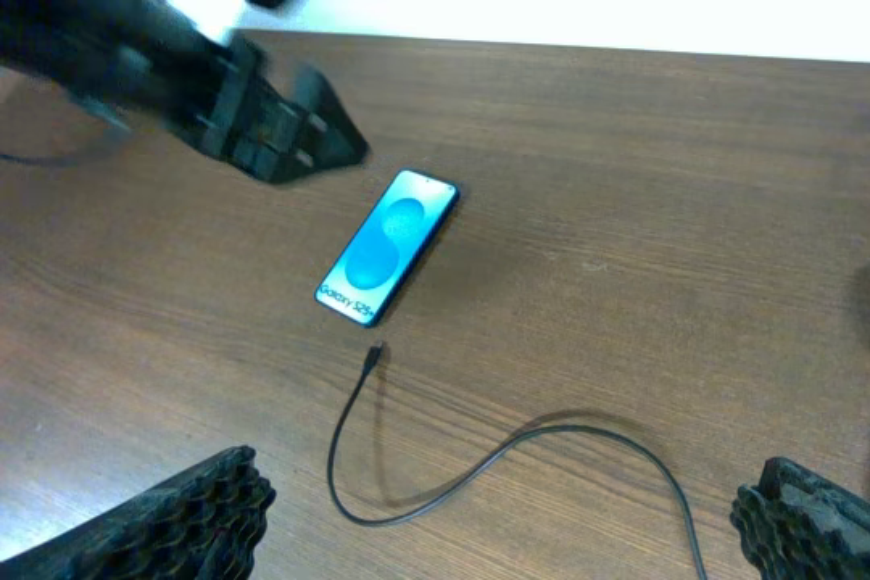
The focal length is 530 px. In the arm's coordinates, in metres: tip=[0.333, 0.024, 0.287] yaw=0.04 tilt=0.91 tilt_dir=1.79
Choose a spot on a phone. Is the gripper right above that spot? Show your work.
Phone: pixel (356, 290)
Where the gripper would land: (610, 532)
Gap right in the picture ≈ -0.215 m
Gap up in the picture ≈ 0.201 m
Picture right, in the arm's axes = (cos(yaw), sin(yaw)) = (cos(0.04), sin(0.04)) = (0.999, 0.040)
Picture up, in the arm's axes = (-sin(yaw), cos(yaw)) = (-0.040, 0.999)
Move = gap right * picture right + gap up * picture up = -0.215 * (0.999, 0.040) + 0.201 * (-0.040, 0.999) = (-0.223, 0.192) m
Goal = tip + move = (0.333, 0.024) + (-0.223, 0.192) = (0.110, 0.216) m
Distance to move = sqrt((-0.223)^2 + 0.192^2) = 0.294 m
Lined up (within 0.02 m)? 0.294 >= 0.02, so no
